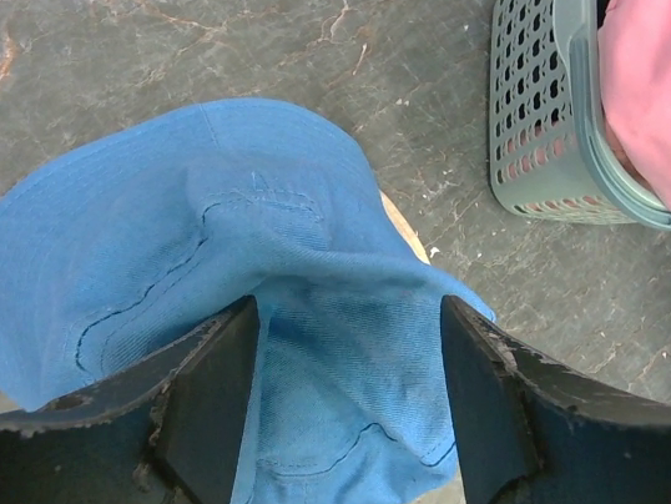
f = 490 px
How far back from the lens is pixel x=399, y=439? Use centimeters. Depth: 16.8 cm.
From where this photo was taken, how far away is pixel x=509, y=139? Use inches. Somewhere near 16.4 in.
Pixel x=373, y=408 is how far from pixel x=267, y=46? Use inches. I get 14.1 in.
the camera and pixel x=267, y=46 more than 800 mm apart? No.
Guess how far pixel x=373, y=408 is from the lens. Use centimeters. About 16.5 cm.
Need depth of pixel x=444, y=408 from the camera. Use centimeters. Around 16.8 cm.
